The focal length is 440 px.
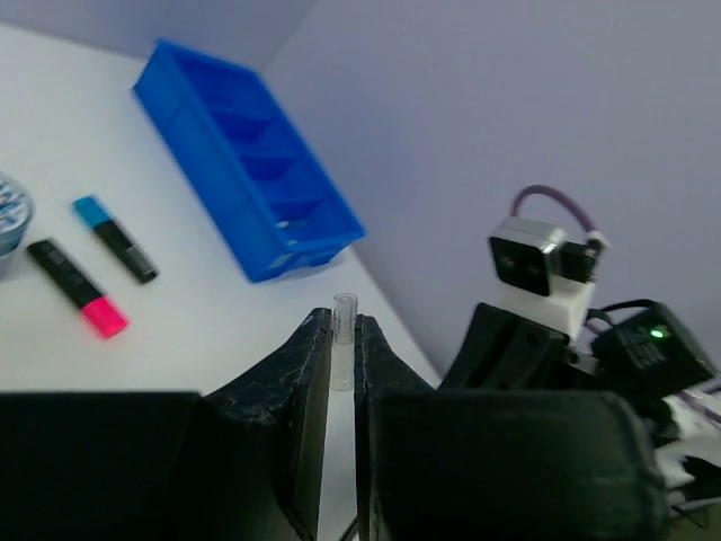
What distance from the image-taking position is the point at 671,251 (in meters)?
0.617

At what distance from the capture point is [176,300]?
0.470 m

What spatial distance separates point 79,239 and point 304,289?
0.293 m

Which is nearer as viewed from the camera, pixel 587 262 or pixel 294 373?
pixel 294 373

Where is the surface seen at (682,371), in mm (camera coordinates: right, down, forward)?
(201, 61, 274)

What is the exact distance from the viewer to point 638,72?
0.594 meters

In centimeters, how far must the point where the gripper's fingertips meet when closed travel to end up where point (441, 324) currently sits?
67.1

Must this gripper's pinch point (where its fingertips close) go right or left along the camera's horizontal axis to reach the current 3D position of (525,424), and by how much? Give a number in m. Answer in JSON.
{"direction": "right", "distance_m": 0.018}

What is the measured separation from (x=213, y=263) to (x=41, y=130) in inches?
8.93

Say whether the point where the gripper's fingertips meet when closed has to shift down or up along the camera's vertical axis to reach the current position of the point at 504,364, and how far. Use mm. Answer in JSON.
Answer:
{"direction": "down", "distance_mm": 35}

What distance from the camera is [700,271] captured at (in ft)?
1.989

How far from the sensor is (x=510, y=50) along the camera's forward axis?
2.168ft

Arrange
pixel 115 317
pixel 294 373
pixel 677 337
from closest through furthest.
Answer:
pixel 294 373, pixel 677 337, pixel 115 317

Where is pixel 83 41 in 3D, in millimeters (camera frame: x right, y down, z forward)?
(-377, -318, 596)

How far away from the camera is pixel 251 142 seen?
744 mm

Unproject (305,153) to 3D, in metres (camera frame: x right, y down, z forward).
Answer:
(-0.088, -0.193, 0.709)

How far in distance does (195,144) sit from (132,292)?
0.226 metres

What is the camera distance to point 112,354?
38.8cm

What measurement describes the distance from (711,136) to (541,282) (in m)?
0.499

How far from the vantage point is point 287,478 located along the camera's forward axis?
0.245ft

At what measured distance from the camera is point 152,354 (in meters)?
0.416

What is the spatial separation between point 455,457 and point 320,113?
0.861m

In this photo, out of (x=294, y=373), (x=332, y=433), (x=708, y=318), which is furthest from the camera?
(x=708, y=318)

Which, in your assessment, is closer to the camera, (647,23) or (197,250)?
(197,250)

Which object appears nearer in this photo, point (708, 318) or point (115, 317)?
point (115, 317)

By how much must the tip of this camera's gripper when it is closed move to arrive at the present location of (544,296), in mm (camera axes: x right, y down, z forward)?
(120, -3, 124)

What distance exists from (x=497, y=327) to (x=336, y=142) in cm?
63.6
